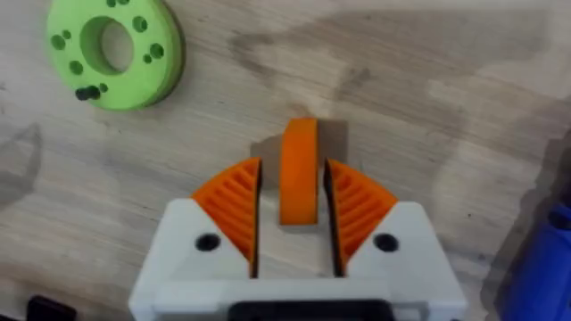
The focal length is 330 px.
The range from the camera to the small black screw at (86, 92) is 22.5 cm.
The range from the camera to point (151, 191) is 27.7 cm.
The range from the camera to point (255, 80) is 24.1 cm.
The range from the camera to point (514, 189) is 24.7 cm.
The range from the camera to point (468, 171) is 24.6 cm.
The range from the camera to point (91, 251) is 30.2 cm.
